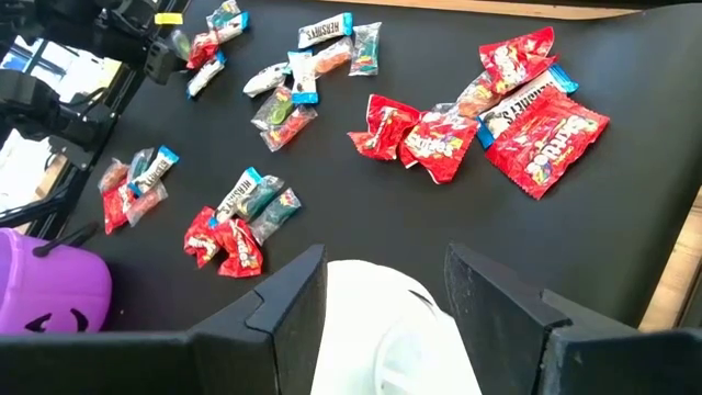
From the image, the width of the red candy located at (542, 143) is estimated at 8.3 cm.
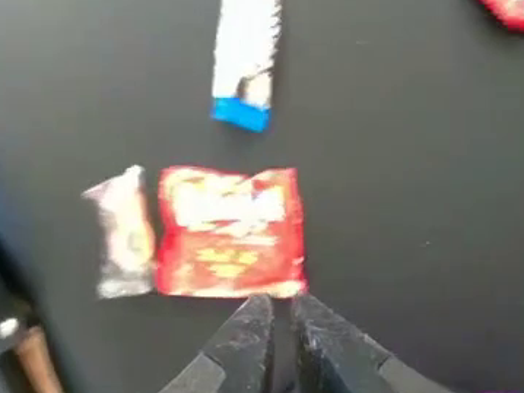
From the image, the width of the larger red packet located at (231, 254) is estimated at 8.0 cm.
